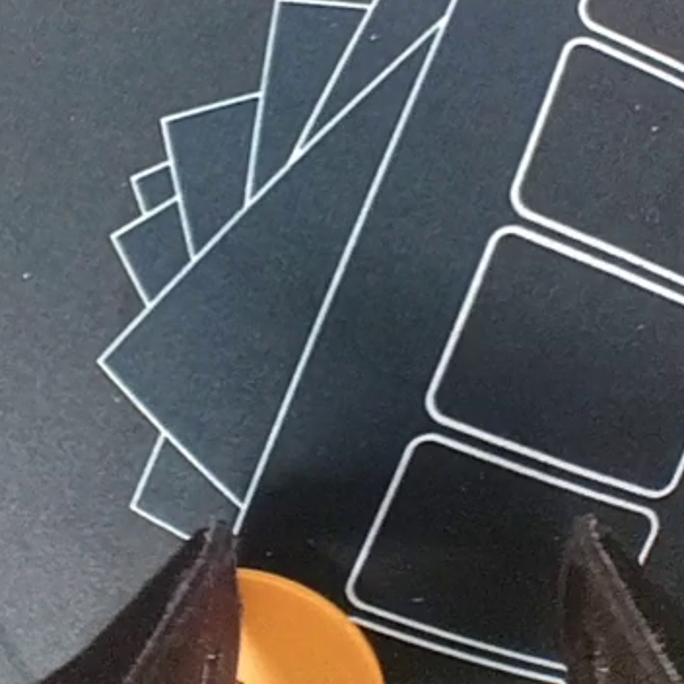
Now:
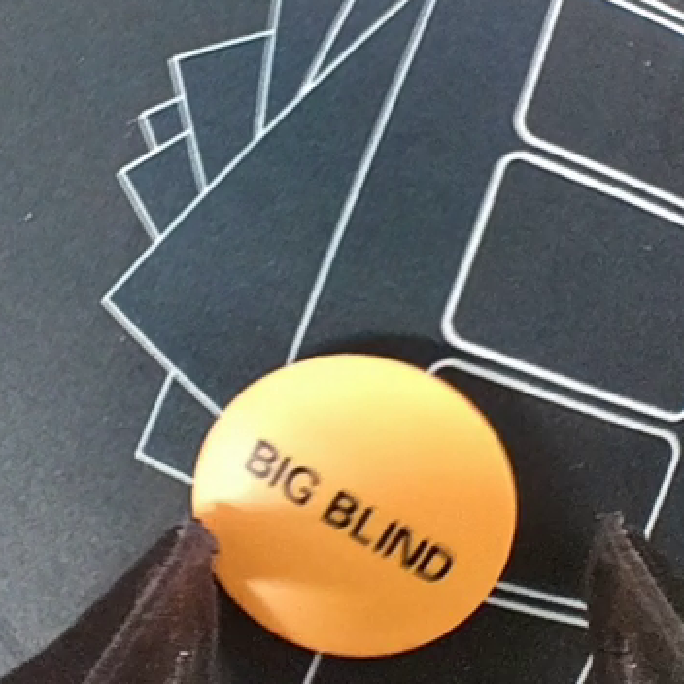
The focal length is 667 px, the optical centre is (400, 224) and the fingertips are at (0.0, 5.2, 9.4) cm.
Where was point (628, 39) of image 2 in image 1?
[636, 102]
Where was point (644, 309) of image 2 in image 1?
[632, 388]
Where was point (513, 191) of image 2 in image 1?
[504, 267]
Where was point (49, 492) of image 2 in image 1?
[51, 535]
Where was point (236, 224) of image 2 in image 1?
[224, 294]
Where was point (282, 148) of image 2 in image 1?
[270, 219]
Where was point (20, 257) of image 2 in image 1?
[19, 314]
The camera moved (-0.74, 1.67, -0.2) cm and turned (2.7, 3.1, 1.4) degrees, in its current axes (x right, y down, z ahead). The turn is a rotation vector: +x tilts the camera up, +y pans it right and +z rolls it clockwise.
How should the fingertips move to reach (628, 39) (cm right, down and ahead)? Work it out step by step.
In image 1: (636, 102)
Lens distortion: significant, but it mostly cancels in the depth
With the camera's turn undone = (636, 102) rotated by (-2.7, -3.1, -1.4) degrees = (592, 131)
Shift in y = 131 − 39 = 92 px
Pixels from centre = 131 − 224 = -93 px
Depth = (focal length × move down − pixels from centre × move ahead) / shift = (667 × 1.67 − (-93) × (-0.2)) / 92 = (1113.89 − 18.6) / 92 = 1095.29 / 92 = 11.9 cm
Right of the camera ≈ 4.3 cm
Down from the camera ≈ -3.5 cm
Offset = (right, down, depth) − fingertips = (4.3, -3.5, 11.9) − (0.0, 5.2, 9.4) = (4.3, -8.7, 2.5) cm
Would closing now pinch that exact spot? no
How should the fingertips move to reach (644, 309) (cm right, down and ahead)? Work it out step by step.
In image 1: (632, 388)
Lens distortion: significant, but it mostly cancels in the depth
With the camera's turn undone = (632, 388) rotated by (-2.7, -3.1, -1.4) degrees = (599, 413)
Shift in y = 413 − 309 = 104 px
Pixels from centre = 413 − 224 = 189 px
Depth = (focal length × move down − pixels from centre × move ahead) / shift = (667 × 1.67 − 189 × (-0.2)) / 104 = (1113.89 − (-37.8)) / 104 = 1151.69 / 104 = 11.1 cm
Right of the camera ≈ 4.3 cm
Down from the camera ≈ 1.5 cm
Offset = (right, down, depth) − fingertips = (4.3, 1.5, 11.1) − (0.0, 5.2, 9.4) = (4.3, -3.7, 1.7) cm
Would closing now pinch that exact spot? no
